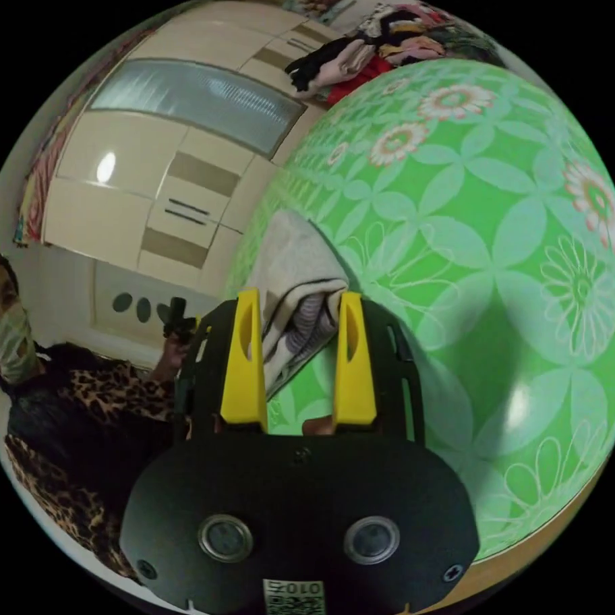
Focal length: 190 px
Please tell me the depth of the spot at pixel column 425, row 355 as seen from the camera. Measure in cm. Approximately 11.4 centimetres
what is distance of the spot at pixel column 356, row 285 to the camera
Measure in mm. Approximately 188 millimetres
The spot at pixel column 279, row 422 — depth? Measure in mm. Approximately 224 millimetres
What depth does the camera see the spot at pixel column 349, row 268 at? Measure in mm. Approximately 202 millimetres
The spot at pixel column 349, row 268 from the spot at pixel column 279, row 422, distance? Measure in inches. Approximately 8.5 inches
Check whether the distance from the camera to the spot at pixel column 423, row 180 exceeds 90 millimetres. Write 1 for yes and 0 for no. 1
